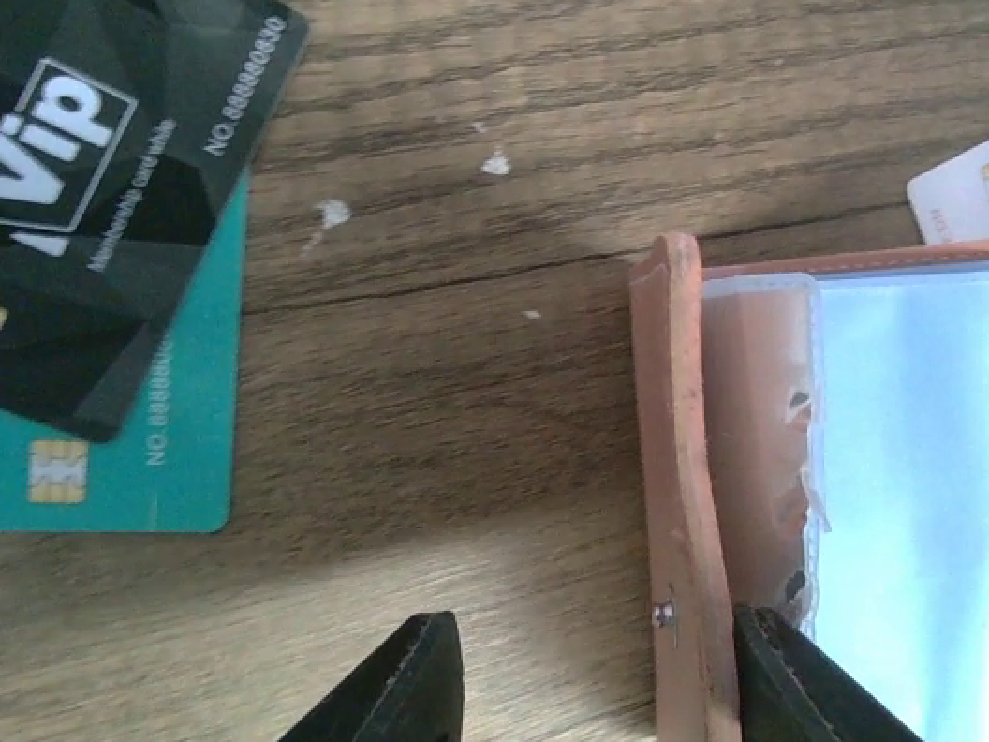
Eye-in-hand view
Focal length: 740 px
[request] Which of the gripper's sides, right or left, faces away from the black VIP card at pixel (100, 137) from the wrist camera's view?
[reply] Right
[request] Moving your eyes upward from the bottom of the picture, which do you hit first: the black VIP card at pixel (100, 137) or the teal card at pixel (135, 418)?
[reply] The teal card
[request] If the photo is revealed on screen with a downward wipe, which of the black VIP card at pixel (100, 137) or the teal card at pixel (135, 418) shows up first?
[reply] The black VIP card
